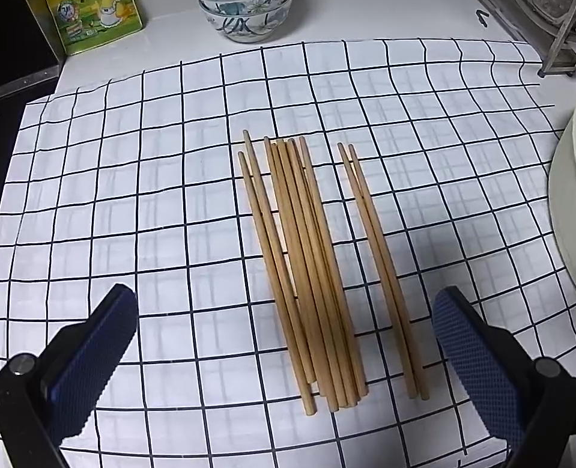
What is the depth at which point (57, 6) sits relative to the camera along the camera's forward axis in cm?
35.9

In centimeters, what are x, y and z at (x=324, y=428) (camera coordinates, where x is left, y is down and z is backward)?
(-2.6, 14.4, -24.4)

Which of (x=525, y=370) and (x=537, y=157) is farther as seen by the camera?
(x=537, y=157)

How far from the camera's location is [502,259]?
0.29 metres

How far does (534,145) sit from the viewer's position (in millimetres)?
336

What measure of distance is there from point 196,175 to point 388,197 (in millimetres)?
177

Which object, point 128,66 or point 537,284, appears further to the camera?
point 128,66

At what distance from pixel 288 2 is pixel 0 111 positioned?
428 millimetres

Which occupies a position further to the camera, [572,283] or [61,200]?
[61,200]

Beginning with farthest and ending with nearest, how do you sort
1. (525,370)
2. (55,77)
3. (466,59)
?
1. (55,77)
2. (466,59)
3. (525,370)

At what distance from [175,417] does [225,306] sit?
0.10 meters

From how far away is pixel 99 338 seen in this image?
84 mm

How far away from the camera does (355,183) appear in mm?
322

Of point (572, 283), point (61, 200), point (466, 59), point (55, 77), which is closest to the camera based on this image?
point (572, 283)

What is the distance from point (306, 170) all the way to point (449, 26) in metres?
0.33

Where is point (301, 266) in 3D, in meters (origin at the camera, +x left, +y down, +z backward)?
(-0.011, 0.026, -0.294)

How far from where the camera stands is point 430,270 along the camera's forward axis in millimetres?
292

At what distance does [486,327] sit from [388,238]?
0.22 metres

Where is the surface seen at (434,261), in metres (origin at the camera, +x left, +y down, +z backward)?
(-0.124, 0.026, -0.295)

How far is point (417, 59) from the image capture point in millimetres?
369

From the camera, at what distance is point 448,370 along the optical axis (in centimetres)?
25.7

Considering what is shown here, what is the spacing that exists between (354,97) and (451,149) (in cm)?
11.6

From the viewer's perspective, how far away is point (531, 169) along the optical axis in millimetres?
327
